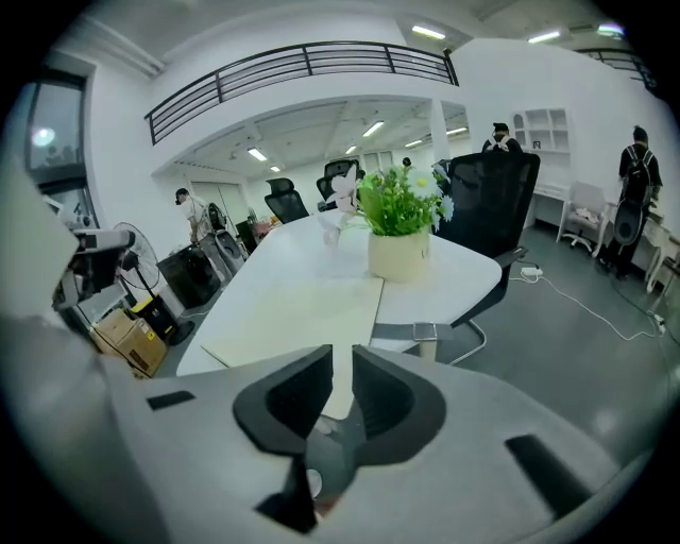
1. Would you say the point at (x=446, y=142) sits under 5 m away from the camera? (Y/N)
Y
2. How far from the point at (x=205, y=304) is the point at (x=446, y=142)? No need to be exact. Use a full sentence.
The point at (x=205, y=304) lies at a distance from the point at (x=446, y=142) of about 5.0 m.
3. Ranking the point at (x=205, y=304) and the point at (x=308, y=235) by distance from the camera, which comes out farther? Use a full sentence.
Of the pair the point at (x=205, y=304) and the point at (x=308, y=235), the one farther out is the point at (x=205, y=304).
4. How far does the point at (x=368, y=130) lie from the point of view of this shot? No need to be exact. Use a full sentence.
In camera coordinates, the point at (x=368, y=130) has a depth of 3.5 m.
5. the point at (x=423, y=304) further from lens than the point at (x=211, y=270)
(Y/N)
N
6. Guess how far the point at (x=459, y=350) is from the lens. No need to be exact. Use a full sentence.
The point at (x=459, y=350) sits 0.7 m from the camera.
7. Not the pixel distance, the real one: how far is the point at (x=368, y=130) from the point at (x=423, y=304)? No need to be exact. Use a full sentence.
Measured in 3D, the distance from the point at (x=368, y=130) to the point at (x=423, y=304) is 4.9 m.
